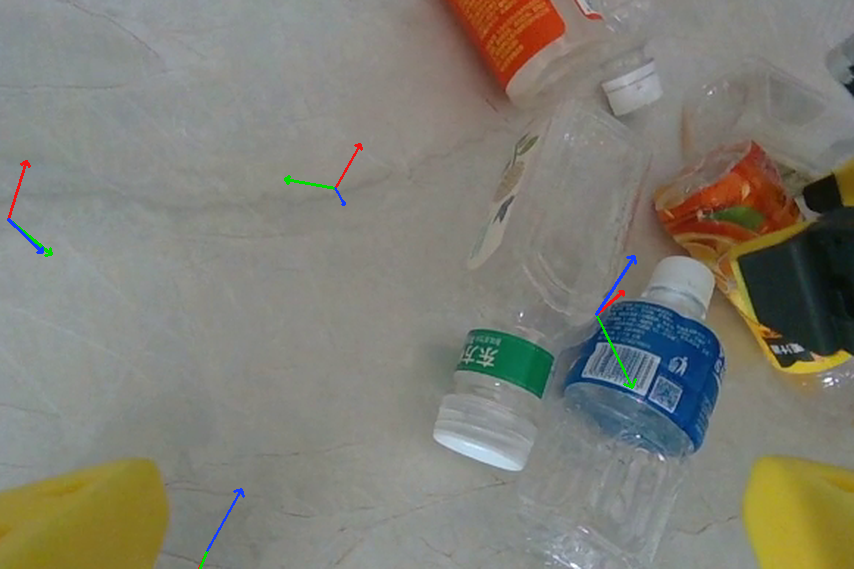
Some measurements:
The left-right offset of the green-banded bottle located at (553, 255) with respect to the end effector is 1.7 inches right.
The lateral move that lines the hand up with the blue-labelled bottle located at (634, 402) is 3.0 inches right.
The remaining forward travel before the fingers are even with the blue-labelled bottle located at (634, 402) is 4.8 inches.
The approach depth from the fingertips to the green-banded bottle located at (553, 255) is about 5.9 inches.
